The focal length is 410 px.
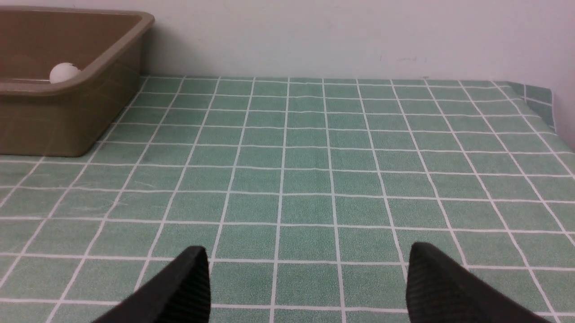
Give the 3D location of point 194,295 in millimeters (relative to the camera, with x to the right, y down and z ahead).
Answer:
(-25, 32, 102)

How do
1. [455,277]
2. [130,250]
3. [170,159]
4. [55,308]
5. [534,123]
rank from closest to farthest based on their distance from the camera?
[455,277], [55,308], [130,250], [170,159], [534,123]

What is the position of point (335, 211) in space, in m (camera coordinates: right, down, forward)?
(0.034, 0.037, 0.355)

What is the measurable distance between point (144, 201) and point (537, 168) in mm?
380

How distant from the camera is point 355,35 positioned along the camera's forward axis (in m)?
0.543

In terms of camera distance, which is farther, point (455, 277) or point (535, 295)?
point (535, 295)

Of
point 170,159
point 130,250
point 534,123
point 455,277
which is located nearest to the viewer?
point 455,277

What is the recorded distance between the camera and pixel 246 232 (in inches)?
13.10

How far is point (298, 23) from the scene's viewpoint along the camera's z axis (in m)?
0.534

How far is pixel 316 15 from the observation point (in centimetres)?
52.8

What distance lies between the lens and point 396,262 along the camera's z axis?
0.311 meters

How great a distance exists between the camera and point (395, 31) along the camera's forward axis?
1.770ft

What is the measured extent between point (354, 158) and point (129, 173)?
0.223 meters

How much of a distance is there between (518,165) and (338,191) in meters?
0.190

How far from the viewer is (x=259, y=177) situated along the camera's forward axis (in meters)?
0.392

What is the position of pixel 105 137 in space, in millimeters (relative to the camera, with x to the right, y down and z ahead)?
(-205, -34, 441)

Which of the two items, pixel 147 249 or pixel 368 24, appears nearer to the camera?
pixel 147 249

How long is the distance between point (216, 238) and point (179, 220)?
1.54 inches

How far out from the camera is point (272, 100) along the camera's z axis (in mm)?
520

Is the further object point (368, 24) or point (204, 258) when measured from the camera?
point (368, 24)

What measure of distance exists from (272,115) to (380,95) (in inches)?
5.97

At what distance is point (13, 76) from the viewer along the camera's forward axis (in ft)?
1.814

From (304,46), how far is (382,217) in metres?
0.298
